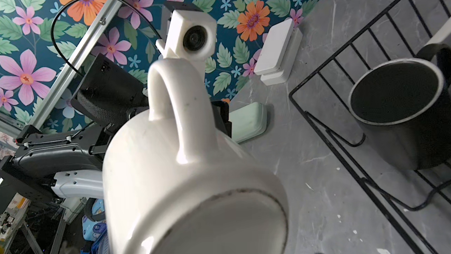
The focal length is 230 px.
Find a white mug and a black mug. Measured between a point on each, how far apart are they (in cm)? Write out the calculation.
White mug: at (197, 210), depth ≈ 8.2 cm
Black mug: at (400, 104), depth ≈ 23.4 cm
Difference across the image ≈ 20.9 cm
Depth difference = 23.4 - 8.2 = 15.2 cm
Distance = √(difference across the image² + depth difference²) = √(20.9² + 15.2²) = 25.8 cm
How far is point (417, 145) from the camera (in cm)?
24.2
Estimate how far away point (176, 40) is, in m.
0.181
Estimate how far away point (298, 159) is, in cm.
43.2
